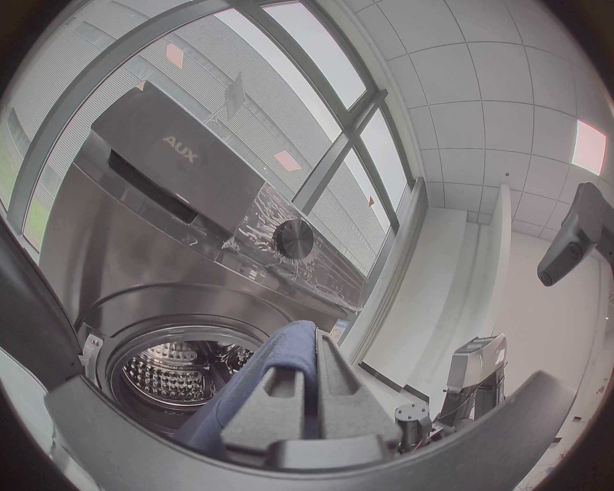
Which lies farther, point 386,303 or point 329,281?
point 386,303

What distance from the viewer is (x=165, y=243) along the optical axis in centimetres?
14.8

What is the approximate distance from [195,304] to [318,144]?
1369mm

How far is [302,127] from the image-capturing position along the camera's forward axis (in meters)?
1.072

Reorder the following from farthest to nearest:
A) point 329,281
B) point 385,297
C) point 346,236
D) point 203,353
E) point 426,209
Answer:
point 426,209
point 385,297
point 346,236
point 203,353
point 329,281

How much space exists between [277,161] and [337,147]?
516mm

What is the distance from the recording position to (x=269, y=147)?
964 millimetres

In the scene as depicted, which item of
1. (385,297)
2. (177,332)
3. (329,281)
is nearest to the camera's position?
(177,332)

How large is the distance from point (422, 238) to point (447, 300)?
3.463ft

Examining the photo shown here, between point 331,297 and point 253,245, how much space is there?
7.90 inches

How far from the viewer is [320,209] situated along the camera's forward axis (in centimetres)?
125.0

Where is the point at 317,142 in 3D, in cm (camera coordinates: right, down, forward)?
(8.4, -81.8, 119.6)

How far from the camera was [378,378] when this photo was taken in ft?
6.023

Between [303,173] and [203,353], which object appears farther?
[303,173]

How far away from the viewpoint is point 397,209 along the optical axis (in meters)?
2.237

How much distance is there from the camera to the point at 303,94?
3.142ft

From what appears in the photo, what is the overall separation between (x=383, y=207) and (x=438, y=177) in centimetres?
115.6

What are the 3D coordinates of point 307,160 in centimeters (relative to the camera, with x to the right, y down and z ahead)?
(0.2, -64.6, 118.5)

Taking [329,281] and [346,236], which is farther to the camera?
[346,236]

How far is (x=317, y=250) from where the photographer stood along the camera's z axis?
0.949 ft

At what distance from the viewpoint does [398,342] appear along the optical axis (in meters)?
1.948

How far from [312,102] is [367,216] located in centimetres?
123.6

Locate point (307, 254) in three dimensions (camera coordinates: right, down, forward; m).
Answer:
(0.001, 0.014, 0.260)
